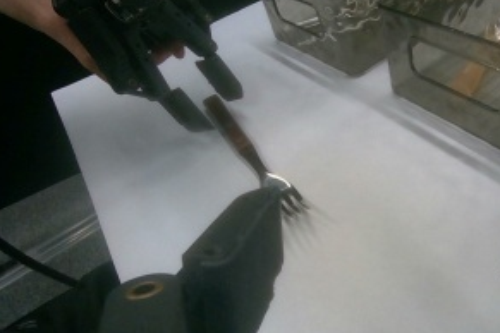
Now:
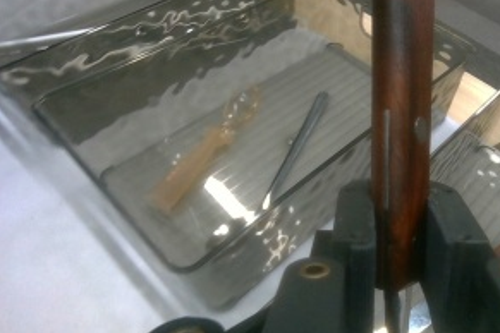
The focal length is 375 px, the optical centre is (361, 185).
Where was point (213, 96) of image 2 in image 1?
[473, 26]
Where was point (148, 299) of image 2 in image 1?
[469, 164]
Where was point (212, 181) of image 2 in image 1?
hidden
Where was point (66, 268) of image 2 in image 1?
[389, 147]
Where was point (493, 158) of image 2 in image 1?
out of view
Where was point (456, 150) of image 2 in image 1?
out of view
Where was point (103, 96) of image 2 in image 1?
[413, 7]
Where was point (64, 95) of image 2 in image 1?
out of view
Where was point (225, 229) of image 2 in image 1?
out of view
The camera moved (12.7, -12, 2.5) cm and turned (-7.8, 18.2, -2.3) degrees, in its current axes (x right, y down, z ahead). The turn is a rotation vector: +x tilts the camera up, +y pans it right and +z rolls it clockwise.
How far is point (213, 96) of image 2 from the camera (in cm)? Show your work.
In image 1: (473, 26)
Lens distortion: small
With the camera's turn undone = (473, 26) rotated by (7.8, -18.2, 2.3) degrees = (361, -27)
Shift in x = 361 - 213 = 148 px
Pixels from centre = 361 - 361 = 0 px
Depth = (focal length * move right - pixels from centre * move ahead) / shift = (375 * 12.7 - 0 * 2.5) / 148 = (4762.5 - 0) / 148 = 4762.5 / 148 = 32.2 cm
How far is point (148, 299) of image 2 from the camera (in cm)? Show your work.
In image 1: (469, 164)
Lens distortion: small
With the camera's turn undone = (469, 164) rotated by (7.8, -18.2, 2.3) degrees = (349, 115)
Shift in x = 349 - 148 = 201 px
Pixels from centre = 349 - 361 = -12 px
Depth = (focal length * move right - pixels from centre * move ahead) / shift = (375 * 12.7 - (-12) * 2.5) / 201 = (4762.5 - (-30)) / 201 = 4792.5 / 201 = 23.8 cm
